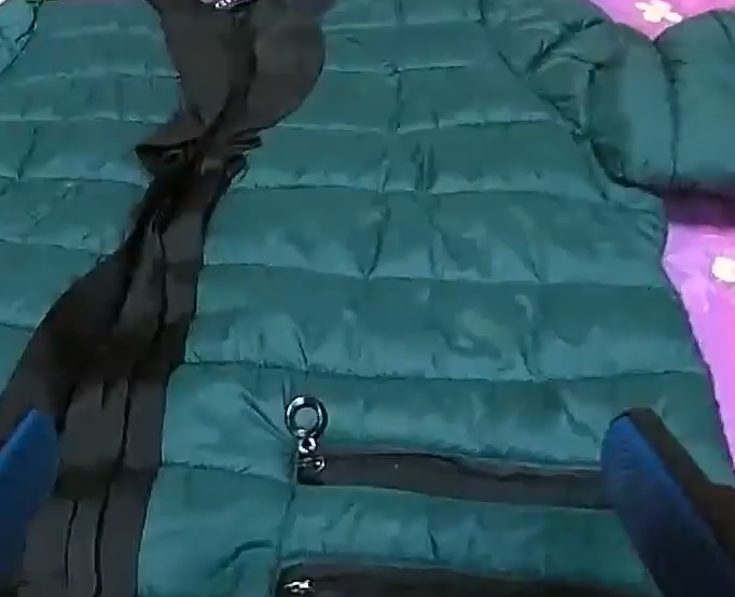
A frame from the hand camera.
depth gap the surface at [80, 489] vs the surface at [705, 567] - 12.2 centimetres
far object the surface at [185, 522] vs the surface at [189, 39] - the surface at [189, 39]
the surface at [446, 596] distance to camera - 17.7 centimetres
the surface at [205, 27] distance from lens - 38.5 centimetres
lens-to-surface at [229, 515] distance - 19.4 centimetres
